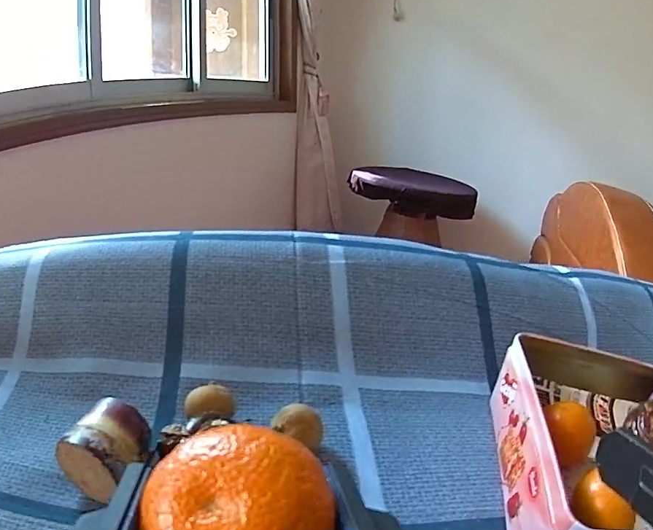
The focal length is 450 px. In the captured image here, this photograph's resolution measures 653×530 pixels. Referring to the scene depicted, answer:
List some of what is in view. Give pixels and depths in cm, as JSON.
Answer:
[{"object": "desk", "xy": [249, 316], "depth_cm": 27.2}, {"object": "orange", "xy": [238, 523], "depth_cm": 7.5}]

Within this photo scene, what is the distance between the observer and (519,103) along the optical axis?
2135 mm

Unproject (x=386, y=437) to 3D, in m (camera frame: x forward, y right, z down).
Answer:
(0.223, 0.034, 0.089)

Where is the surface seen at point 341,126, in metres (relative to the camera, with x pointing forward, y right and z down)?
(2.485, 0.111, -0.796)

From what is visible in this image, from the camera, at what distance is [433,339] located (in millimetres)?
288

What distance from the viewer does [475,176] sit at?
235.3cm

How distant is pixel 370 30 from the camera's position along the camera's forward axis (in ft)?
7.397

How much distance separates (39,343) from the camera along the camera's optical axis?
0.237 metres

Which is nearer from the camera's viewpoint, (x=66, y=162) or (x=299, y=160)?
(x=66, y=162)

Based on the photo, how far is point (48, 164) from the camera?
100.0cm

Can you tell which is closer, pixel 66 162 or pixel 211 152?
pixel 66 162

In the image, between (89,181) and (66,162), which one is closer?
(66,162)

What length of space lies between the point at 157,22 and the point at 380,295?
1572mm

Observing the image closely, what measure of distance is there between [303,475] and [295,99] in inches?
90.91

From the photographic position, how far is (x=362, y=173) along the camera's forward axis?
6.620ft

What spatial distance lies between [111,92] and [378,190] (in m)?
1.155

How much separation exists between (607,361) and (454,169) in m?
2.272

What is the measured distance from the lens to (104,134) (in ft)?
3.831
